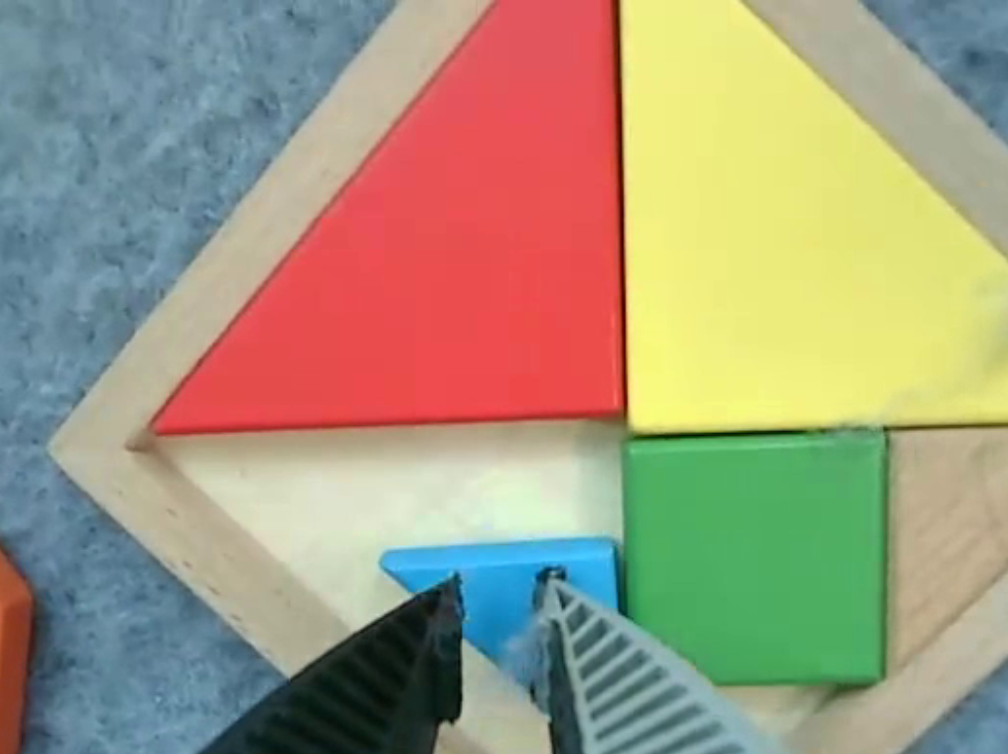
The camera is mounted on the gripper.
**Does the green square at [753, 530] measure less than 84 mm from side to side? Return JSON.**
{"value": true}

